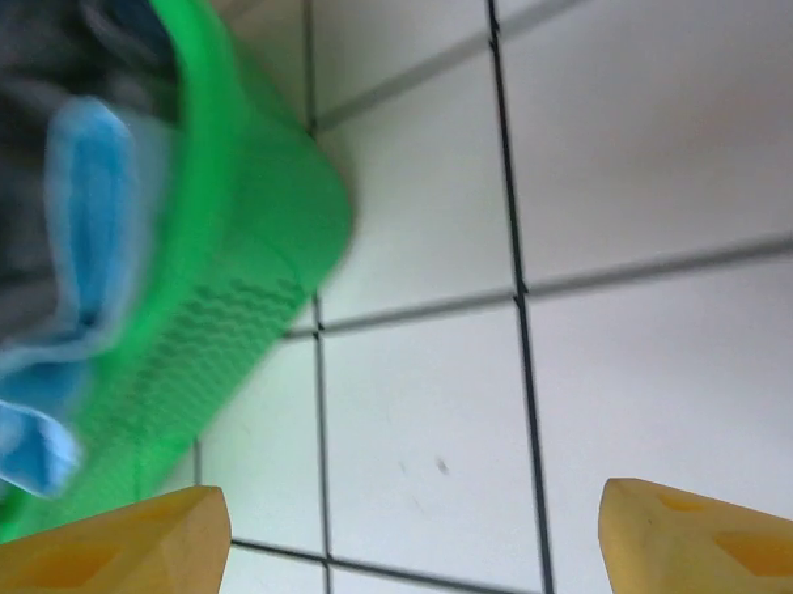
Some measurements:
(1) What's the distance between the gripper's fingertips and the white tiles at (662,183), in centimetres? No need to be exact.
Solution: 12 cm
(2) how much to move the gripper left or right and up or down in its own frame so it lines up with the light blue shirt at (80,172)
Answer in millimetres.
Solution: 84 mm to the left, 48 mm up
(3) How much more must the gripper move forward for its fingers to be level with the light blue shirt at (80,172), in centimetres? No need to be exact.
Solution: 7 cm
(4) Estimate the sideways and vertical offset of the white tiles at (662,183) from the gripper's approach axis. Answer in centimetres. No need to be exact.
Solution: 8 cm to the right, 4 cm up
